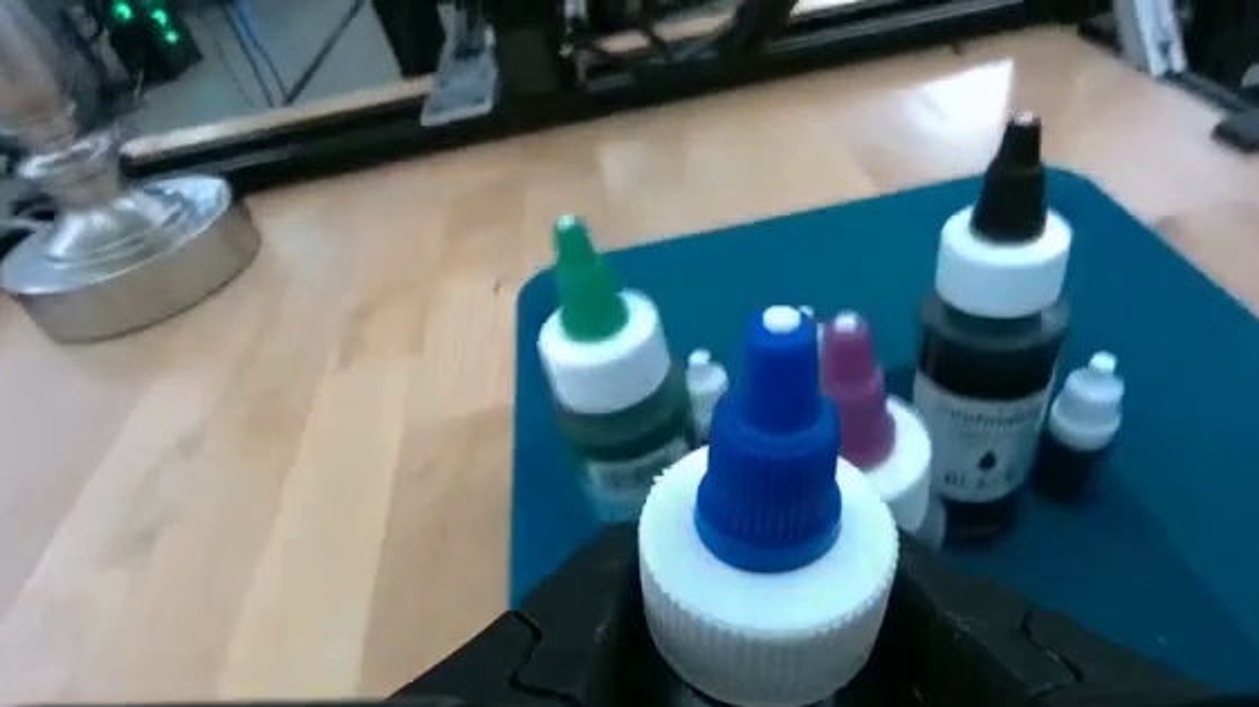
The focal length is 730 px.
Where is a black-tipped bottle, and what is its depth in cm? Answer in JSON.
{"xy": [995, 337], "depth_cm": 16.0}
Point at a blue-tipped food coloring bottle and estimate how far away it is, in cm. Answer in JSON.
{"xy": [770, 528], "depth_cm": 7.6}
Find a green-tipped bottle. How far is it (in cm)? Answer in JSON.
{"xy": [600, 371], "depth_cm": 15.2}
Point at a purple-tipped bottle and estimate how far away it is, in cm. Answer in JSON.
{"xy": [856, 416], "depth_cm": 11.6}
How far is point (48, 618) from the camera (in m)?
0.251
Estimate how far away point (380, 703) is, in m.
0.037
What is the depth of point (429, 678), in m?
0.063
